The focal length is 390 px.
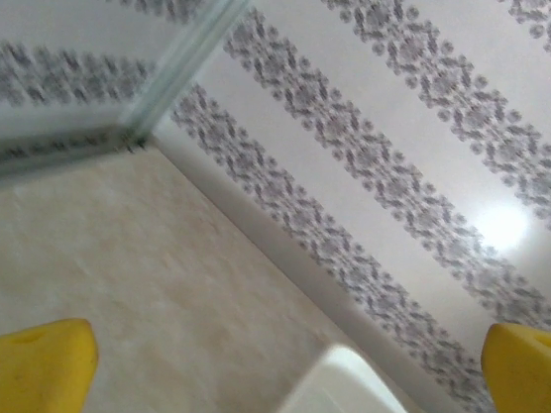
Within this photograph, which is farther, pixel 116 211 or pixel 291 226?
pixel 291 226

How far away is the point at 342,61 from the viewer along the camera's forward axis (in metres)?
0.507

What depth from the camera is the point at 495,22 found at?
44.6 centimetres

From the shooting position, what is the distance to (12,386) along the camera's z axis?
0.069 metres

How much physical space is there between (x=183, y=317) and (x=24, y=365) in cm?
33.4

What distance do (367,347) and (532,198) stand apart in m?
0.316

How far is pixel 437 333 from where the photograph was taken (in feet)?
1.878

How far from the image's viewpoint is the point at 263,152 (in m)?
0.570

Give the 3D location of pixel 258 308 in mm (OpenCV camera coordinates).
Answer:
(-21, 126, 483)

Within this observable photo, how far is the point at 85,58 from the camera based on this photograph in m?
0.407

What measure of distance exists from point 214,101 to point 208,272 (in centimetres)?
25.5

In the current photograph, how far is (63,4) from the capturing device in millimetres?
331

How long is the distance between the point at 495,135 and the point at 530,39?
115 mm

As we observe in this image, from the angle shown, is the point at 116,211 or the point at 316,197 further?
the point at 316,197

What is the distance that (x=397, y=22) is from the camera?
0.476m

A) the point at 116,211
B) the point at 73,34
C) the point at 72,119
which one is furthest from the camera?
the point at 72,119

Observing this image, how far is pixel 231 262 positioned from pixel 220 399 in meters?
0.186

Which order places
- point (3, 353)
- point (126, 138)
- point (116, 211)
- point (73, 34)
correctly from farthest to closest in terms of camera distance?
point (126, 138)
point (116, 211)
point (73, 34)
point (3, 353)

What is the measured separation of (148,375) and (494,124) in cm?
47.5

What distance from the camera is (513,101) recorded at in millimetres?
464

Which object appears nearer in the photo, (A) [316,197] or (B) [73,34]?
(B) [73,34]

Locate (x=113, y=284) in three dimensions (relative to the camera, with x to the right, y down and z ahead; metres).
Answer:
(-0.149, 0.072, 0.363)

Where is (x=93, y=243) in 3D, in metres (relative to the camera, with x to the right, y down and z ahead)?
(-0.176, 0.035, 0.381)
